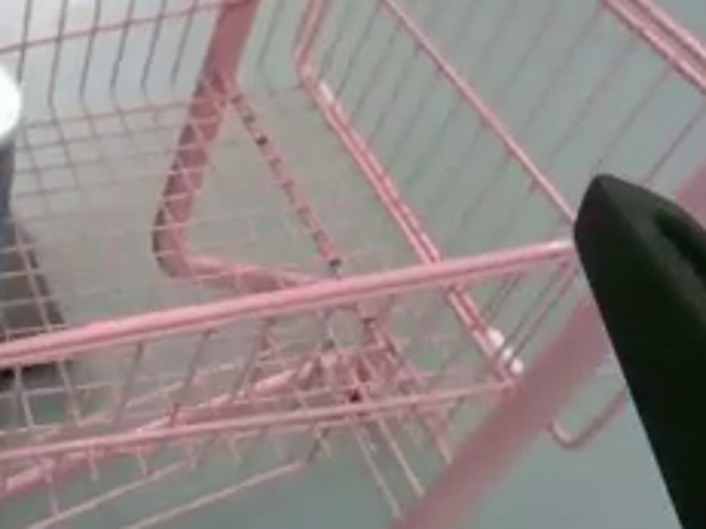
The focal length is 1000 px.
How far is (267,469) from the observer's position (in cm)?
114.5

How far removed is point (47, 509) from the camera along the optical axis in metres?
1.053

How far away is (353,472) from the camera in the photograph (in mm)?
1167

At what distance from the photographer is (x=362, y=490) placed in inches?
45.49

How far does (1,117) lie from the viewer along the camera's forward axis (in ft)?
1.182

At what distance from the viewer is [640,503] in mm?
1257

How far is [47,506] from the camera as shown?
105.6 centimetres
